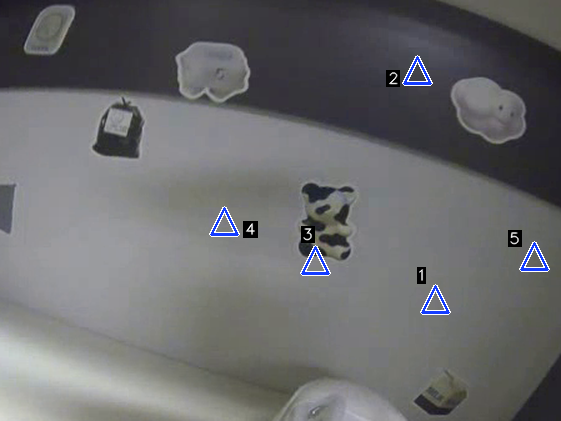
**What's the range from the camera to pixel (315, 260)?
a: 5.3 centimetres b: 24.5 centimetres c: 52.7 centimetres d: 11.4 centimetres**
b

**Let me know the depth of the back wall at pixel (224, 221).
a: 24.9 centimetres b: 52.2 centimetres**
a

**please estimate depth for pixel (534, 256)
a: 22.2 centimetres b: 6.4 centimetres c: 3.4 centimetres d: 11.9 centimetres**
a

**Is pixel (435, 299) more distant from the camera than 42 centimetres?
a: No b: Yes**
a

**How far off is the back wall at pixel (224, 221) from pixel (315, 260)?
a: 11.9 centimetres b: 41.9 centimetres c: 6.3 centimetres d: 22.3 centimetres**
c

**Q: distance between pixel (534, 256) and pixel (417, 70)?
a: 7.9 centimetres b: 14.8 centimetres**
b

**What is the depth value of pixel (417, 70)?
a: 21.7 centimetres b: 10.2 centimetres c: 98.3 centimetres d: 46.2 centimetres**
a

